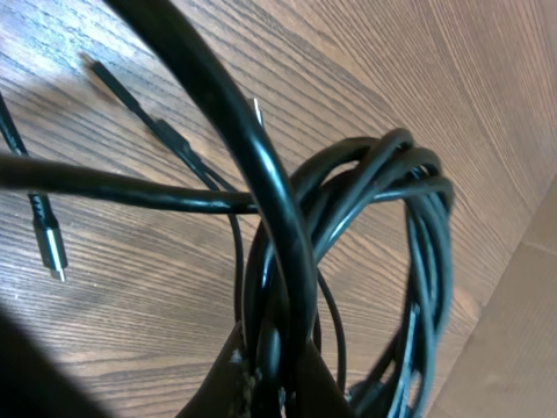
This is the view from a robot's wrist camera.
Prompt: What distance separates the spot at pixel (60,345) from the spot at pixel (431,131)?
a) 40.3 cm
b) 64.4 cm
Response: a

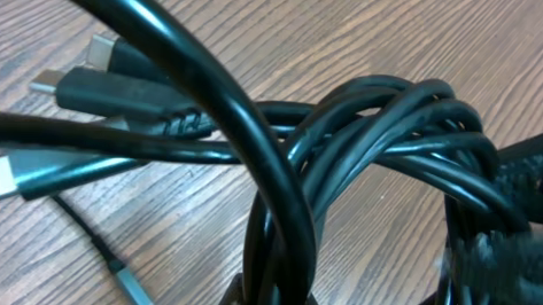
Prompt: What distance separates the spot at pixel (354,73) from the spot at pixel (479,201)?
a) 46.2 cm
b) 26.0 cm
c) 82.2 cm
d) 146.0 cm
Response: b

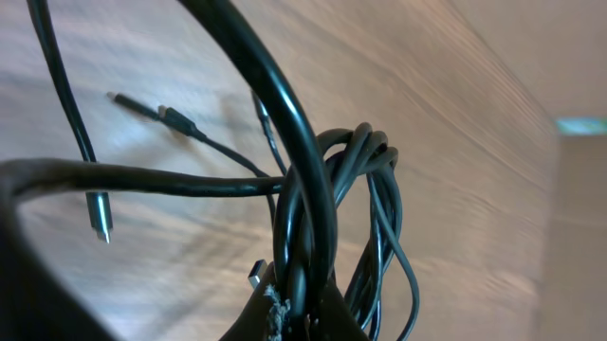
Prompt: What distance separates the spot at pixel (417,222) from the spot at pixel (255,29)?
a) 63.5 cm
b) 16.4 cm
c) 32.3 cm
d) 125.0 cm
Response: c

